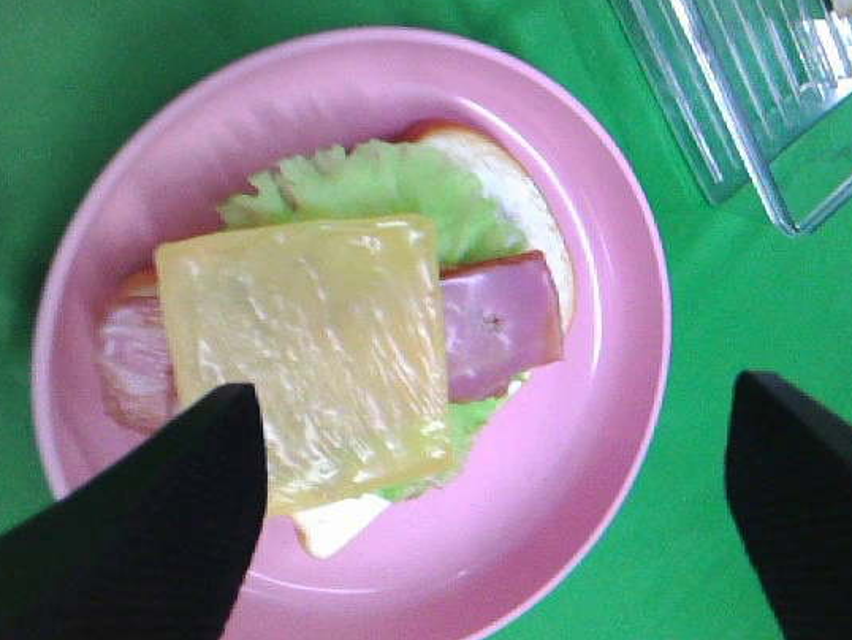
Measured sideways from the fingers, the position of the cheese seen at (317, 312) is 0.052 meters to the left.
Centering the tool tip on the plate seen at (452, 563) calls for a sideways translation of 0.013 meters to the left.
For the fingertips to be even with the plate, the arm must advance 0.128 meters.
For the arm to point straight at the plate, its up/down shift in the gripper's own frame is 0.149 meters down.
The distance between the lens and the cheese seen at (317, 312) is 0.238 meters.
